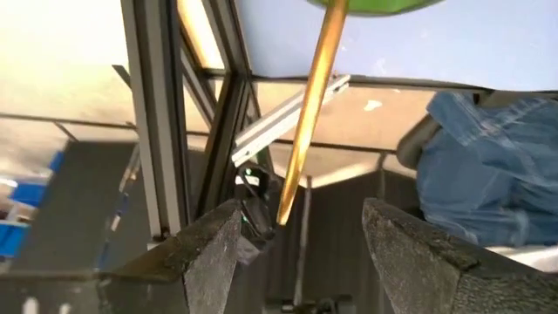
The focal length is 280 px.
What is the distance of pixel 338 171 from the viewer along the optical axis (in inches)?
102.77

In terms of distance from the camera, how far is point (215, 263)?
0.07m

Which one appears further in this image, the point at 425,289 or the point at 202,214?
the point at 202,214

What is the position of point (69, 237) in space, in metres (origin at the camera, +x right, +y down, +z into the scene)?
(-1.824, 0.670, 2.403)

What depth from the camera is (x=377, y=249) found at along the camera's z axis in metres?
0.09

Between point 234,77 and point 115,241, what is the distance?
8.182ft

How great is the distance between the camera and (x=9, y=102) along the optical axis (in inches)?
86.41

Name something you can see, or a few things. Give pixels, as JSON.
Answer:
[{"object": "gold spoon", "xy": [310, 113]}]

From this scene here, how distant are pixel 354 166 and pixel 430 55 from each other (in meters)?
2.26

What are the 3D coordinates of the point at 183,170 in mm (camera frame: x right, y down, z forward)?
(-59, 6, 170)

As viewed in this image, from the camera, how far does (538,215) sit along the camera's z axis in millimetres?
620

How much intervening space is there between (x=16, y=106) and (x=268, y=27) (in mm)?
2943

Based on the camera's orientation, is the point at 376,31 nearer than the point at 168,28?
No

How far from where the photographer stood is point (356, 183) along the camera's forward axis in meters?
2.78

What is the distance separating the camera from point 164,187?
0.17 metres

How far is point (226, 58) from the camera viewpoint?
0.884 ft

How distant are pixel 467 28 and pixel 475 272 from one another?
0.793ft

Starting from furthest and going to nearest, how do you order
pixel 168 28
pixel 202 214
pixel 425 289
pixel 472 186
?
pixel 472 186, pixel 202 214, pixel 168 28, pixel 425 289
